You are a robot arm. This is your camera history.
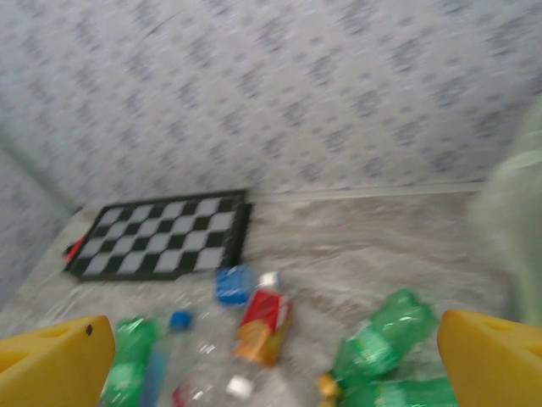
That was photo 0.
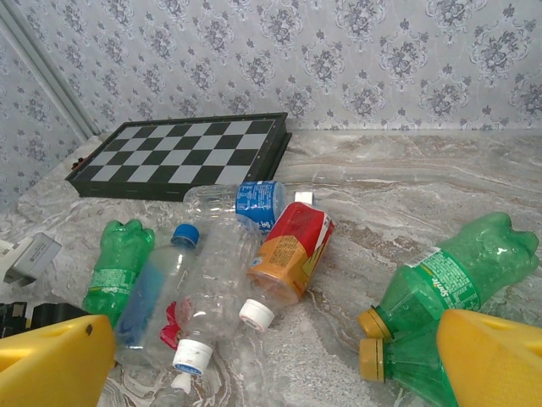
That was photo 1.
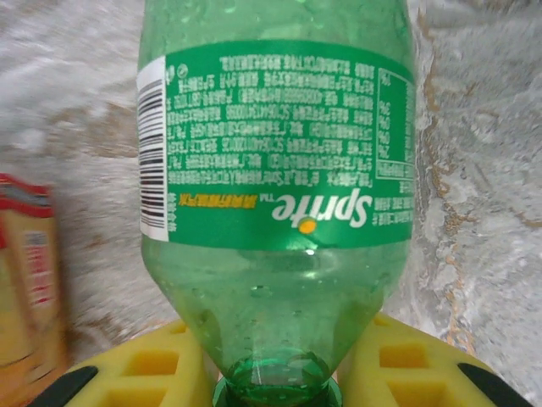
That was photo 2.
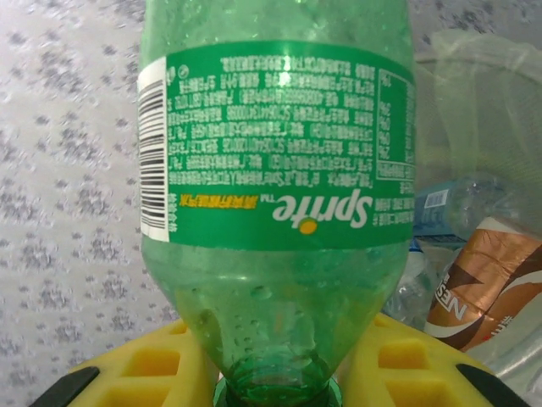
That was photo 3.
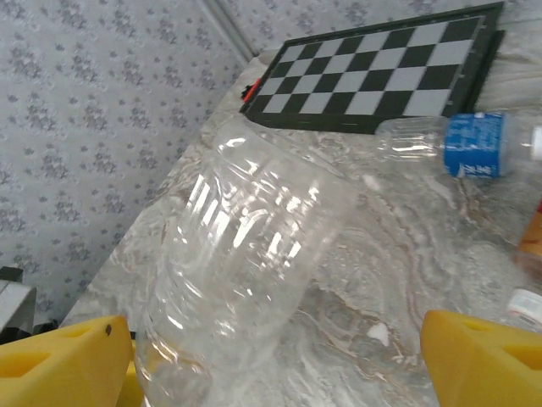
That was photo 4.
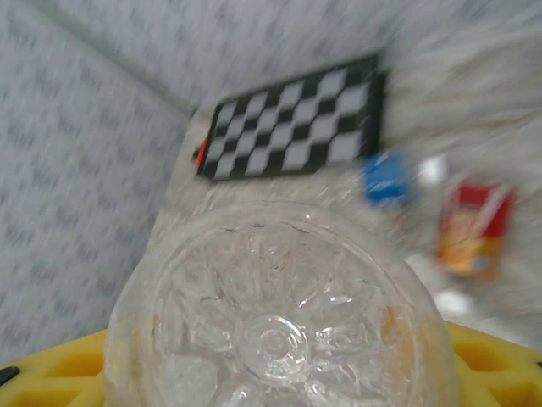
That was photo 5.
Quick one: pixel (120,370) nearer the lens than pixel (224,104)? yes
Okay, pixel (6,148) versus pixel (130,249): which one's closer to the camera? Should be pixel (6,148).
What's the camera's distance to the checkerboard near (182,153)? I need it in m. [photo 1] Looks like 0.535 m.
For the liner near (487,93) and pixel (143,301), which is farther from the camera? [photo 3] Pixel (143,301) is the farther one.
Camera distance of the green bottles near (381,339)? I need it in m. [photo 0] Depth: 0.372 m.
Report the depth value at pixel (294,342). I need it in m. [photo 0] That's 0.458 m.
